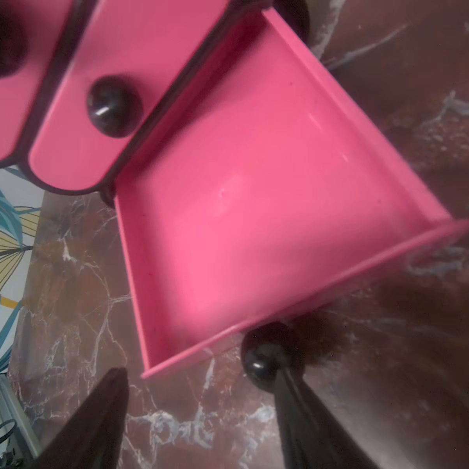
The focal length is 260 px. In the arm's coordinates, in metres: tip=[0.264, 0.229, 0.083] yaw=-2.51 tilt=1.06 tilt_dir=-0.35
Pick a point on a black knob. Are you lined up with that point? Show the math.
Black knob: pixel (261, 360)
Going straight down, the gripper lands at: (259, 371)
Gap right in the image: about 0.001 m
Gap up in the image: about 0.004 m
Image right, in the arm's axes = (cos(yaw), sin(yaw)) = (cos(-2.51), sin(-2.51)) = (-0.807, -0.590)
Image up, in the arm's axes = (-sin(yaw), cos(yaw)) = (0.590, -0.807)
Move = gap right * image right + gap up * image up = 0.001 * (-0.807, -0.590) + 0.004 * (0.590, -0.807) = (0.002, -0.004) m
Target = tip + move = (0.264, 0.229) + (0.002, -0.004) = (0.266, 0.225) m
Length of the move = sqrt(0.002^2 + (-0.004)^2) = 0.004 m
Lined up (within 0.02 m)? 0.004 < 0.02, so yes
